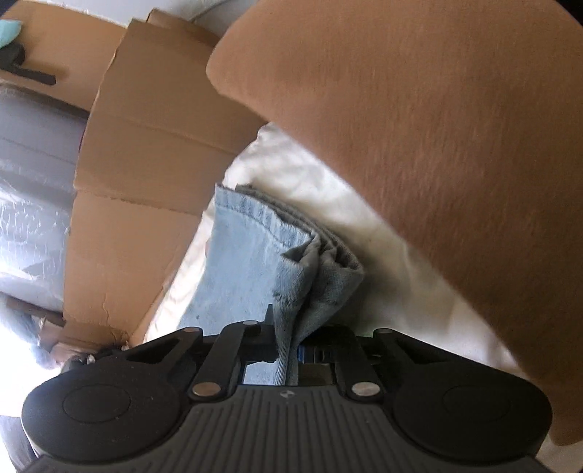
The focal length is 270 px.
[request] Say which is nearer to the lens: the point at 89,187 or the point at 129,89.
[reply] point at 129,89
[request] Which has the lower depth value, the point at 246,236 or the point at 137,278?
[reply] point at 246,236
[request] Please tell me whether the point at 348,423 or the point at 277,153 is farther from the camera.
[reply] point at 277,153
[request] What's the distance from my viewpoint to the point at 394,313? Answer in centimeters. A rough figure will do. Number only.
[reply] 12
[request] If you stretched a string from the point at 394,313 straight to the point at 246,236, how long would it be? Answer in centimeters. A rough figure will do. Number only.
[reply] 12
